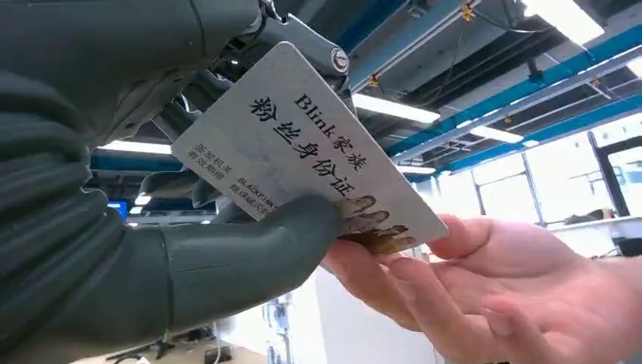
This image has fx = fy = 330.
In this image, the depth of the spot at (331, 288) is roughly 17.5 inches.
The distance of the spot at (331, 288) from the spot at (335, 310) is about 1.2 inches.
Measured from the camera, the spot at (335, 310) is 17.4 inches away.
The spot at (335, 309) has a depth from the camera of 17.4 inches.
